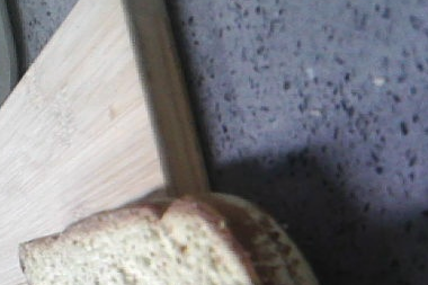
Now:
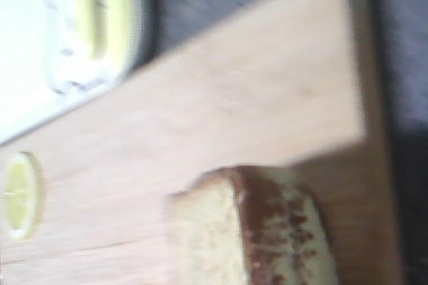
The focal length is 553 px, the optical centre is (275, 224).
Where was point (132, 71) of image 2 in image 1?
[0, 105]
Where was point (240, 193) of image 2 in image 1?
moved
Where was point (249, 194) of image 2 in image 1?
moved
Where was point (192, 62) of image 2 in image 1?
[32, 89]
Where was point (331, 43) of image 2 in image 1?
[120, 55]
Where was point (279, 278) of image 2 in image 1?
moved
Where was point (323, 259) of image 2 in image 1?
moved
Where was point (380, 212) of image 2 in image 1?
hidden
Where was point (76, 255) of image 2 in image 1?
out of view
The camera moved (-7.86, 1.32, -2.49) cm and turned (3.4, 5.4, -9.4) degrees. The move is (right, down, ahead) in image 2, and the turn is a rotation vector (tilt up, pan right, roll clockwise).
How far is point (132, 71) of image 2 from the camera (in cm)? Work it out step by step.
Match in image 1: (0, 105)
Lens distortion: small
With the camera's turn undone = (0, 105) rotated by (-3.4, -5.4, 9.4) degrees = (-42, 85)
Shift in x = -42 - 132 = -174 px
Pixels from centre = -42 - 275 = -317 px
Depth = (focal length * move right - pixels from centre * move ahead) / shift = (553 * (-7.86) - (-317) * (-2.49)) / (-174) = (-4346.58 - 789.33) / (-174) = -5135.91 / (-174) = 29.5 cm
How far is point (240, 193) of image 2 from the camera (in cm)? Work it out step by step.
Match in image 1: it moved, so can't triangulate
Depth by eye ~ 10.4 cm
